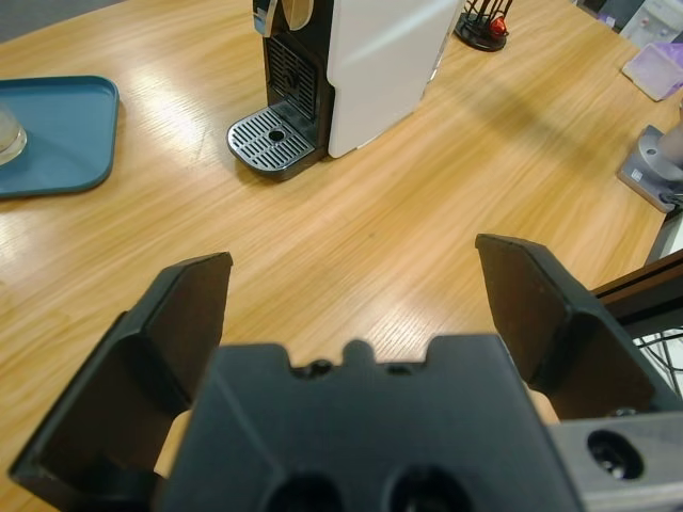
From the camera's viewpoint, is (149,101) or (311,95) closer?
(311,95)

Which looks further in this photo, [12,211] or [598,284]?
[598,284]

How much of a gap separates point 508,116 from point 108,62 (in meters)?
0.575

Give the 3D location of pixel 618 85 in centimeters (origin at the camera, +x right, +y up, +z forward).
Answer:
(53.6, 37.9, 61.2)

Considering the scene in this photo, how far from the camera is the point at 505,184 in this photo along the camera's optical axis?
1.435 feet

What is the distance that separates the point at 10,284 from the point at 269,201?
24.7cm

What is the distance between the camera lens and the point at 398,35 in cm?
30.7

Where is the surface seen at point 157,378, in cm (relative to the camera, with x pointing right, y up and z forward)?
(-4.8, -2.5, 7.9)

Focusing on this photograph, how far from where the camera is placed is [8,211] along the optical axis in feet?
0.986

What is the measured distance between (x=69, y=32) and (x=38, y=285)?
1.246 feet

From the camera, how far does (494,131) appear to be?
0.480 metres

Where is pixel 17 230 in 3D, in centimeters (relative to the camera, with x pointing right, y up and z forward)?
(-31.7, 4.4, 29.5)

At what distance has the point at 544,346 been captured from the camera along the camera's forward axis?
8.0cm

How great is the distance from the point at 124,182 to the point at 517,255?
1.271ft

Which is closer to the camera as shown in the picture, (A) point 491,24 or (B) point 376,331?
(B) point 376,331

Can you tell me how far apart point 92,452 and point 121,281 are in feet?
0.938

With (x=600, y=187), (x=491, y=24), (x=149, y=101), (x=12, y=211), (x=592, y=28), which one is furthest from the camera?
(x=592, y=28)

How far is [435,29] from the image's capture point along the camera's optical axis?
0.344 meters

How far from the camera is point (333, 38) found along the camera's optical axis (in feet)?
0.846

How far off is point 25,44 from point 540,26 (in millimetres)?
901

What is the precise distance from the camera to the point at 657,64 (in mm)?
597

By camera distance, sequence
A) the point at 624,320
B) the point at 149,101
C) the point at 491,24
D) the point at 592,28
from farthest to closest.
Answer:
the point at 592,28 > the point at 491,24 > the point at 149,101 > the point at 624,320

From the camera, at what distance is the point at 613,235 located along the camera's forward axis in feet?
1.423
